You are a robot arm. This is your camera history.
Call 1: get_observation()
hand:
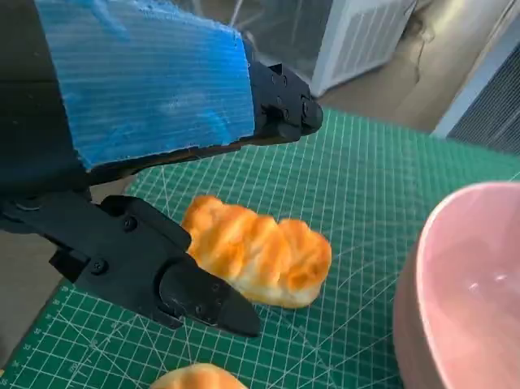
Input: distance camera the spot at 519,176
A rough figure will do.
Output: Roughly 0.34 metres from the viewpoint.
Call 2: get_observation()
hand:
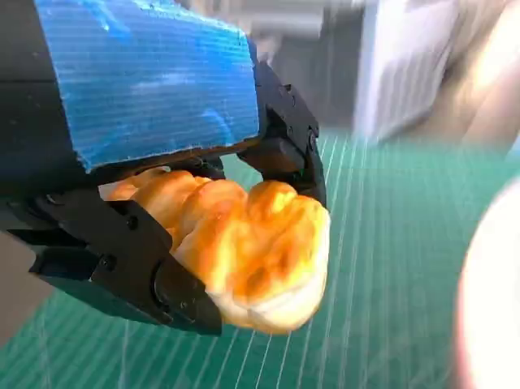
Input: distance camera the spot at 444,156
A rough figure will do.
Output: That's 0.29 metres.
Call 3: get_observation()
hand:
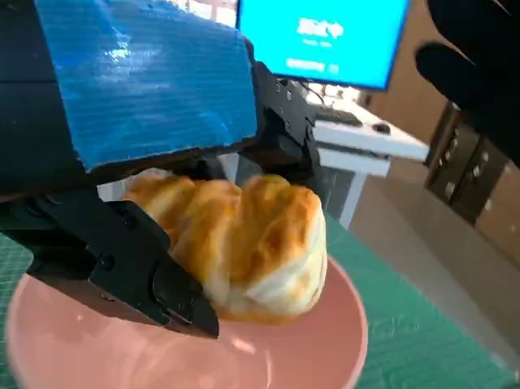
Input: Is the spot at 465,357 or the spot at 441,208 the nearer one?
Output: The spot at 465,357 is closer to the camera.
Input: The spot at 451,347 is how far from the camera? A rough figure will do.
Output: Depth: 0.30 metres.
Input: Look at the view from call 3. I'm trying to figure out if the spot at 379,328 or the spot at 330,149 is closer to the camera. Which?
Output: It looks like the spot at 379,328 is nearer.
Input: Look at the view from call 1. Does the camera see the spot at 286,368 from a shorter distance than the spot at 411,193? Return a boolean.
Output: True
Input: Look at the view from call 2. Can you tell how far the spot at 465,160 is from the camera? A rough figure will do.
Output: Depth: 0.28 metres.
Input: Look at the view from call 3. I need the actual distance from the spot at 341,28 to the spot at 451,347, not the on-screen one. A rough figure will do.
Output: Just about 1.06 metres.
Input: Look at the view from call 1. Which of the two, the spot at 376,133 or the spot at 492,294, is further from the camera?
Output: The spot at 376,133 is the more distant one.
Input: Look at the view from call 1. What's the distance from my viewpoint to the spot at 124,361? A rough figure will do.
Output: About 0.19 metres from the camera.
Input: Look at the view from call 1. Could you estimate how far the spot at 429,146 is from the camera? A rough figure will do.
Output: Looks like 0.35 metres.
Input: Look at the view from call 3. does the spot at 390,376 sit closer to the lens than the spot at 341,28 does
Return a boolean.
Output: True
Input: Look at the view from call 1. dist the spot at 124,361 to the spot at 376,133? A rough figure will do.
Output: They're about 0.32 metres apart.
